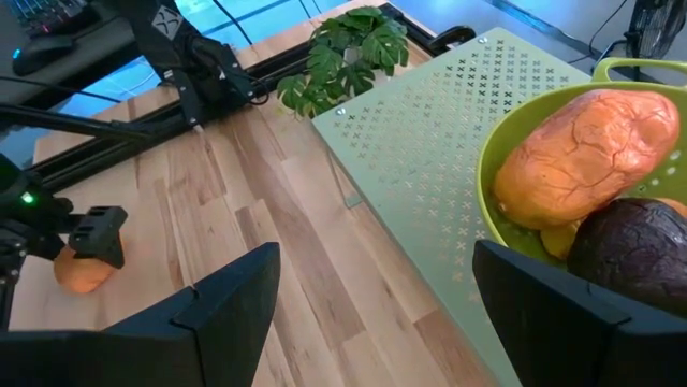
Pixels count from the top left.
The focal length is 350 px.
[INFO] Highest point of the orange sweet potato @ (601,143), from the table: 246 mm
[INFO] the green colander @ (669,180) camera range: 206 mm
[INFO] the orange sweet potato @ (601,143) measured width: 50 mm
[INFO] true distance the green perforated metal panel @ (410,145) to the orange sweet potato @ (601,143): 152 mm
